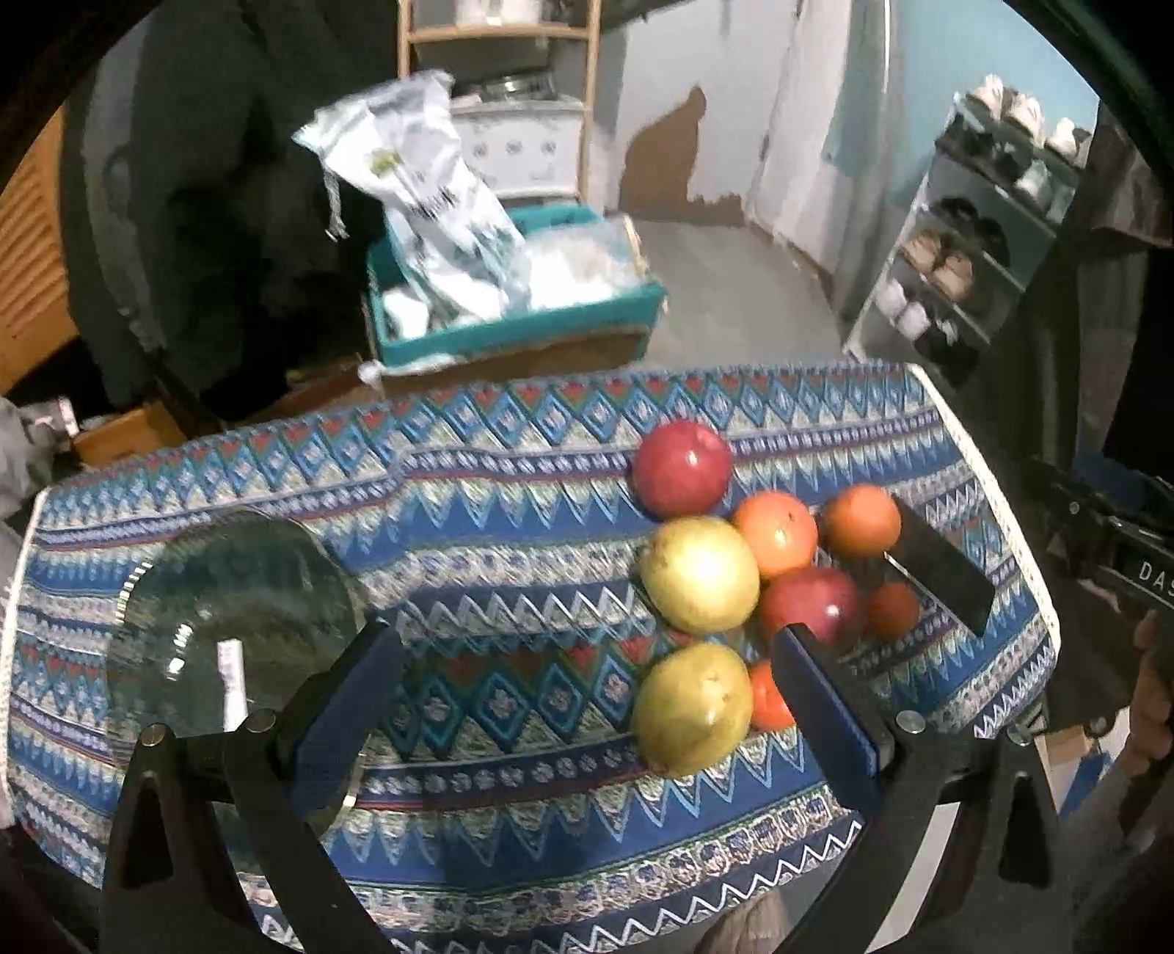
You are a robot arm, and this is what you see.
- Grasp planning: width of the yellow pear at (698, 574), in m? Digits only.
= 0.069
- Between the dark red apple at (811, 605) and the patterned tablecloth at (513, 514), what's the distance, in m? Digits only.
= 0.200
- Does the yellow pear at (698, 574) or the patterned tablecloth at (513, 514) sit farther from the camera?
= patterned tablecloth
